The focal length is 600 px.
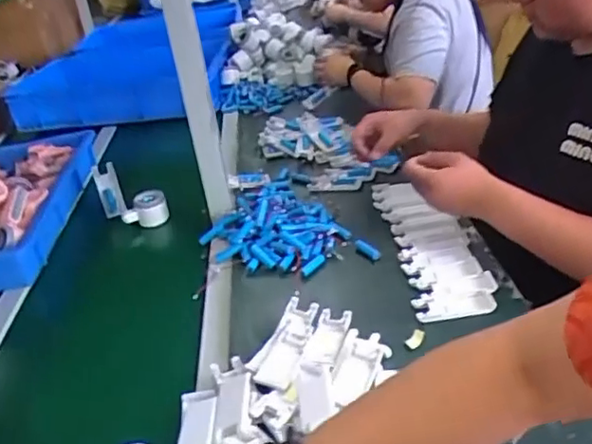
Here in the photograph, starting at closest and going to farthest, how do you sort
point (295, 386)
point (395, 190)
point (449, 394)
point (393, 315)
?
point (449, 394) < point (295, 386) < point (393, 315) < point (395, 190)

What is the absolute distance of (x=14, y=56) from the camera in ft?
7.284

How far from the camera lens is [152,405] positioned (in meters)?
1.312

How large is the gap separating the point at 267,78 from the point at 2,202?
2.885 feet

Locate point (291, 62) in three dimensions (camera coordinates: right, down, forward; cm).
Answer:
(-1.3, -47.8, 178.2)

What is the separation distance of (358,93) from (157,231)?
61.2cm

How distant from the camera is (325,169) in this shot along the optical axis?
1.219 meters

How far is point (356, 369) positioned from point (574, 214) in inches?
15.46

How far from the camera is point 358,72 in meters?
1.384

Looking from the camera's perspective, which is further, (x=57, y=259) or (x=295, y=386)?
(x=57, y=259)

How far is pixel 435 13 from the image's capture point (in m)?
1.366

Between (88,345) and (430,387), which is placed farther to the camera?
(88,345)

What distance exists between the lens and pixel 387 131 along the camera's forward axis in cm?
108.3

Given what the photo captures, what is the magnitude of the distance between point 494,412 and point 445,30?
1.156 meters

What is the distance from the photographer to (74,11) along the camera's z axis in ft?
7.677

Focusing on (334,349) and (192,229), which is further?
(192,229)

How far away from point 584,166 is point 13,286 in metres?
0.899

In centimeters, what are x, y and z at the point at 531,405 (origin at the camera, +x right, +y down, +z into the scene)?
(15.0, 11.7, 37.9)

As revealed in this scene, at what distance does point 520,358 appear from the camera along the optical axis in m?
0.384

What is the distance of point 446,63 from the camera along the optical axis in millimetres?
1382

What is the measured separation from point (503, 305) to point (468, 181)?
0.187 metres

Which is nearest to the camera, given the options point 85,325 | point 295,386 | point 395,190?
point 295,386

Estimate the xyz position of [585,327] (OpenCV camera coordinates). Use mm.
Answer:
(156, 57, 320)
